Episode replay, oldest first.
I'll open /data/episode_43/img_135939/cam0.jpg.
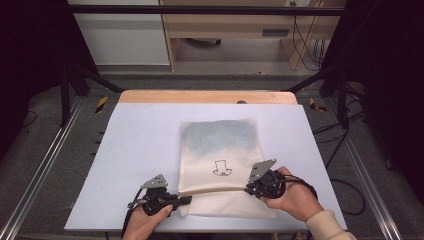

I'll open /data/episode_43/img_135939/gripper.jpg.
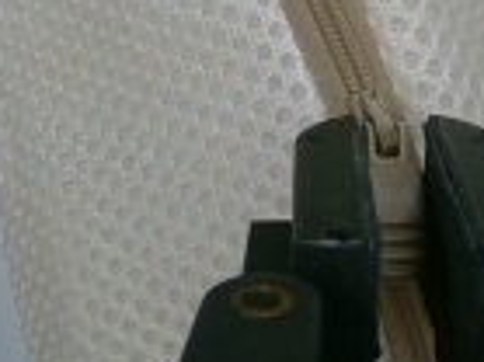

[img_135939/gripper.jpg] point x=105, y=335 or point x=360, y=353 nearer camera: point x=360, y=353
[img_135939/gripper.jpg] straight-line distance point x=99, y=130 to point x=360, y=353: 5 centimeters
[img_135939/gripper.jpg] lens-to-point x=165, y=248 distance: 11 centimeters
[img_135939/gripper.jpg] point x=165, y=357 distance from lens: 11 centimeters
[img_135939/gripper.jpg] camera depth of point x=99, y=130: 11 centimeters
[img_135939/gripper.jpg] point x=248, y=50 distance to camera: 10 centimeters
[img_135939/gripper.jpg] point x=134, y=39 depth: 11 centimeters
